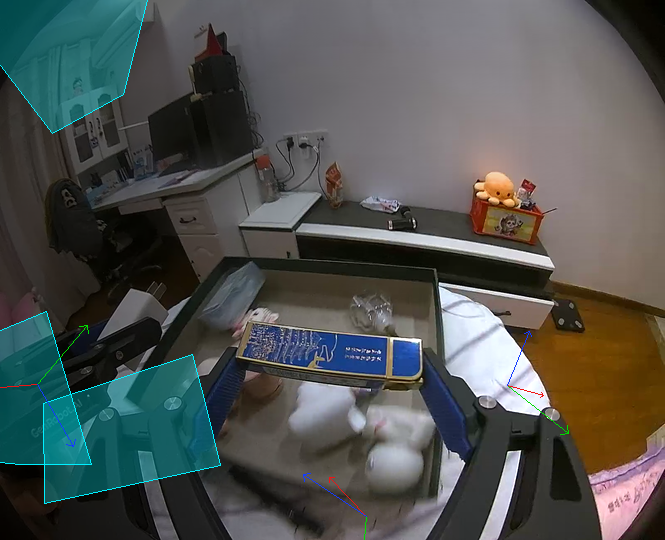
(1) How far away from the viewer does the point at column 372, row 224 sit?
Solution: 111.1 centimetres
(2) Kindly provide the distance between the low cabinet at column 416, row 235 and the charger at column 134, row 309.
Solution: 103.1 centimetres
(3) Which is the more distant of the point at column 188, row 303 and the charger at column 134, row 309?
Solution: The point at column 188, row 303
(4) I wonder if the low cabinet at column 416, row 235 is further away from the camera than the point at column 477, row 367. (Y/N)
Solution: Y
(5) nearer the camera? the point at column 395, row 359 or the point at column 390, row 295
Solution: The point at column 395, row 359
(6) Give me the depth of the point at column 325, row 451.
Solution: 18.9 centimetres
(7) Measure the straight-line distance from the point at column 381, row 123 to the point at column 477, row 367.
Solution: 116.2 centimetres
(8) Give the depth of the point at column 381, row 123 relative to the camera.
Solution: 101.7 centimetres
